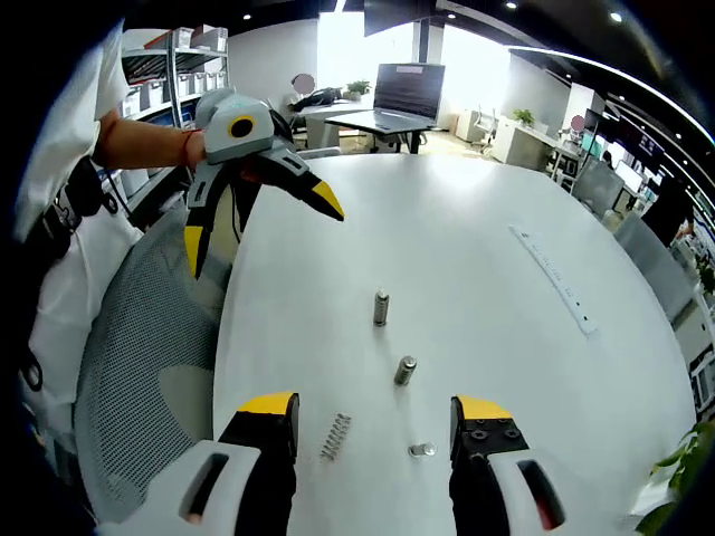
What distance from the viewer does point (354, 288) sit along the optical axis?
1.103 ft

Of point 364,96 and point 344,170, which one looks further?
point 364,96

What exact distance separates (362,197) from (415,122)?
1.561 ft

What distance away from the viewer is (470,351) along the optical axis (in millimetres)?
275

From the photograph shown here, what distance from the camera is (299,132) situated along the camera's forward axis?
3.06m

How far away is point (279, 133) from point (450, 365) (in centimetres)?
137.5

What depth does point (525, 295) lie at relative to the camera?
1.104ft

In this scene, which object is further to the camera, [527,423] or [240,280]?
[240,280]

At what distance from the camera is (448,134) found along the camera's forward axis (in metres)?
3.94

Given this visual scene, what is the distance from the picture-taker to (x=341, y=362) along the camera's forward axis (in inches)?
10.42

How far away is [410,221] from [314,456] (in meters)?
0.42

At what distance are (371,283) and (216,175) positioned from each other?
9.85 inches

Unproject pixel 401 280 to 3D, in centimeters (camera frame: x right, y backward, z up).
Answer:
(4.9, -34.8, 0.7)

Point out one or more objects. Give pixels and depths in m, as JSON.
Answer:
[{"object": "pin", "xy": [423, 450], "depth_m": 0.182}, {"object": "table", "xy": [469, 257], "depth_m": 0.388}, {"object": "loose spring", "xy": [336, 437], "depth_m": 0.207}]

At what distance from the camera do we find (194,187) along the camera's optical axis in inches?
7.07

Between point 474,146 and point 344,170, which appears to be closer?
point 344,170

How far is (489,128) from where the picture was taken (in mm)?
3094

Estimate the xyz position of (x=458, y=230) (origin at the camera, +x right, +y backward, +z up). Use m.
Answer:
(0.178, -0.439, 0.109)
